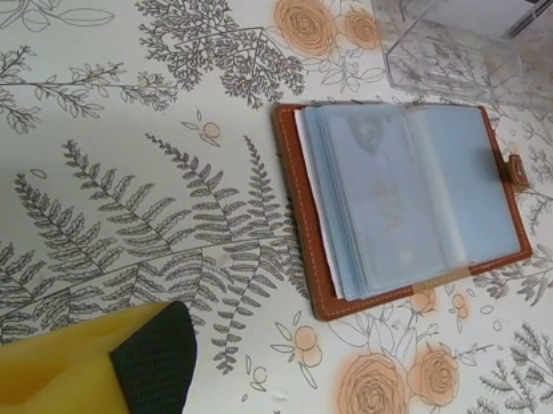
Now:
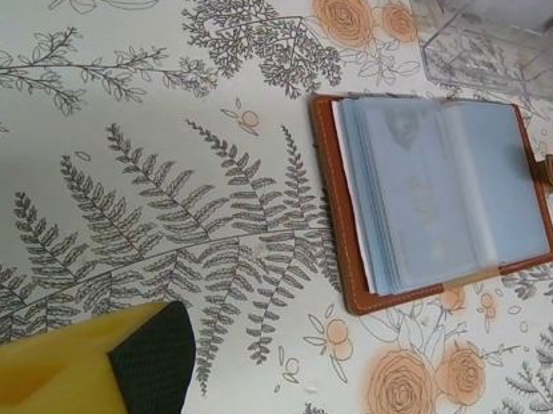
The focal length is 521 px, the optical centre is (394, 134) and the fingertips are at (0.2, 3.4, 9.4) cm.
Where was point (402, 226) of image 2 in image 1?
[369, 231]
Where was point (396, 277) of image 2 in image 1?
[364, 282]
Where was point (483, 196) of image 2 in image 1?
[451, 198]
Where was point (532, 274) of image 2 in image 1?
[504, 273]
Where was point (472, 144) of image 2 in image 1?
[439, 148]
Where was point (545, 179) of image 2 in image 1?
[511, 179]
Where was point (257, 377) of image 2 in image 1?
[224, 387]
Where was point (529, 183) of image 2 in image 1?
[498, 183]
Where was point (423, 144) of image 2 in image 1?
[388, 149]
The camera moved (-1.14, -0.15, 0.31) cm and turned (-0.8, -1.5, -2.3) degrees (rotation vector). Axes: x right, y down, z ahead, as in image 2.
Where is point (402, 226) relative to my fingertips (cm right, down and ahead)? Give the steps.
Same point in image 1: (369, 231)
Lens distortion: small
Corrected for the turn = (369, 231) rotated by (0.8, 1.5, 2.3) degrees = (379, 223)
Disparity in x = 379 - 402 = -23 px
Pixels from centre = 379 - 394 = -15 px
Depth = (focal length · move right - pixels from centre · move ahead) / disparity = (521 · (-1.14) - (-15) · 0.31) / (-23) = (-593.94 - (-4.65)) / (-23) = -589.29 / (-23) = 25.6 cm
Right of the camera = (x - centre x) · depth / focal length = (402 - 394) · 25.6 / 521 = 0.4 cm
Down from the camera = (y - centre y) · depth / focal length = (226 - 134) · 25.6 / 521 = 4.5 cm
Offset = (right, down, depth) - fingertips = (0.4, 4.5, 25.6) - (0.2, 3.4, 9.4) = (0.2, 1.1, 16.2) cm
If I closed now, would that point be between the fingertips? no
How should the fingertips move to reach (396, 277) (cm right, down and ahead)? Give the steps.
Same point in image 1: (364, 282)
Lens distortion: small
Corrected for the turn = (364, 282) rotated by (0.8, 1.5, 2.3) degrees = (372, 273)
Disparity in x = 372 - 396 = -24 px
Pixels from centre = 372 - 394 = -22 px
Depth = (focal length · move right - pixels from centre · move ahead) / disparity = (521 · (-1.14) - (-22) · 0.31) / (-24) = (-593.94 - (-6.82)) / (-24) = -587.12 / (-24) = 24.5 cm
Right of the camera = (x - centre x) · depth / focal length = (396 - 394) · 24.5 / 521 = 0.1 cm
Down from the camera = (y - centre y) · depth / focal length = (277 - 134) · 24.5 / 521 = 6.7 cm
Offset = (right, down, depth) - fingertips = (0.1, 6.7, 24.5) - (0.2, 3.4, 9.4) = (-0.1, 3.3, 15.1) cm
If I closed now, would that point be between the fingertips? no
